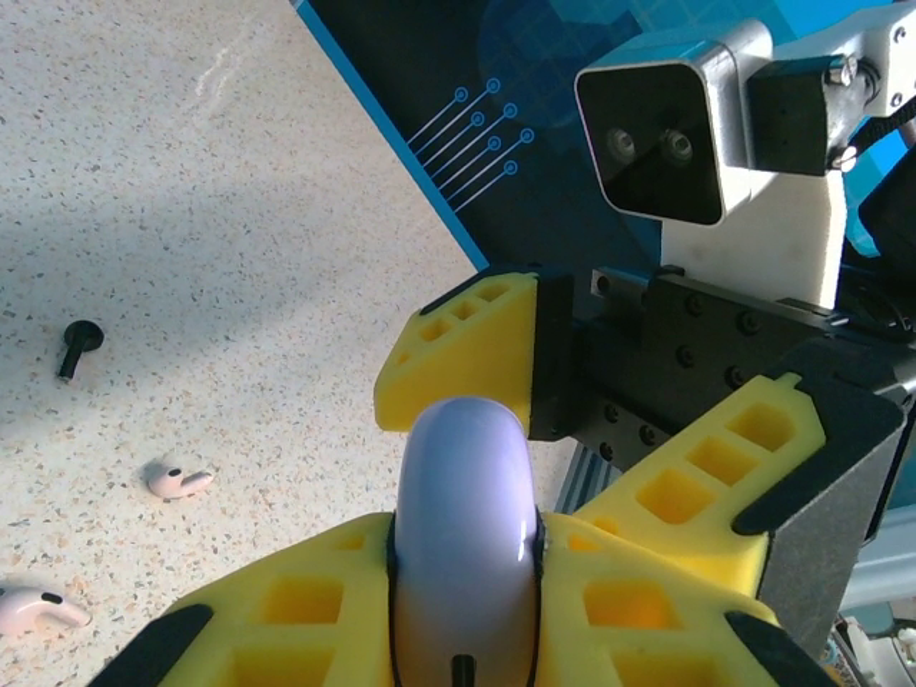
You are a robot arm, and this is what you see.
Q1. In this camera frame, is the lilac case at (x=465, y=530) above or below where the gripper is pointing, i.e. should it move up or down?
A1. up

